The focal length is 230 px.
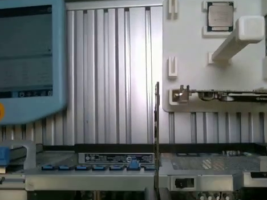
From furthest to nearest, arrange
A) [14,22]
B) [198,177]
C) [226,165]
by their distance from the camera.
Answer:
[14,22]
[226,165]
[198,177]

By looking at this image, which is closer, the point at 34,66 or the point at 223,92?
the point at 223,92

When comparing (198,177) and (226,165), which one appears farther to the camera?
(226,165)

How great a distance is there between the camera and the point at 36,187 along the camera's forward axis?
0.799 feet

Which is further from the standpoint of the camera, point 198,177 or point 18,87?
point 18,87

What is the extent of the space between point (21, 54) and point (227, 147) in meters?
0.39

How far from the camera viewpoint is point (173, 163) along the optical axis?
29.4cm

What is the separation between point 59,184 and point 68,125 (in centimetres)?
18.9

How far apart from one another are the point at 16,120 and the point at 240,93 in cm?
36.5

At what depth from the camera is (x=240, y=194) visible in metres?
0.36

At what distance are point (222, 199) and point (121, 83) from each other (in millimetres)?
269

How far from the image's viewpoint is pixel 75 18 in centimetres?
44.2

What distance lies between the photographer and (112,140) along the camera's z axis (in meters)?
0.41

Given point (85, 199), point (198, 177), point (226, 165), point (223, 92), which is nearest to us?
point (198, 177)

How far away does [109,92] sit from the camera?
419 mm

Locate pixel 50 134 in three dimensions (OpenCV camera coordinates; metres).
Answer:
(-0.157, 0.065, 0.422)

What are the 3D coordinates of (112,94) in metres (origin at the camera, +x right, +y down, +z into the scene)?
(-0.038, -0.009, 0.418)

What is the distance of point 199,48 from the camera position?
40.1cm

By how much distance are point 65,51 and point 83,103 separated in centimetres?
10.0

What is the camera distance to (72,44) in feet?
1.43

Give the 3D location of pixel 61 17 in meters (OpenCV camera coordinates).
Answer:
(-0.126, -0.144, 0.403)

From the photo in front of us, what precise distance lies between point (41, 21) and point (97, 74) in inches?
5.27

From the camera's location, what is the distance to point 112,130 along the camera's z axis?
0.41 m
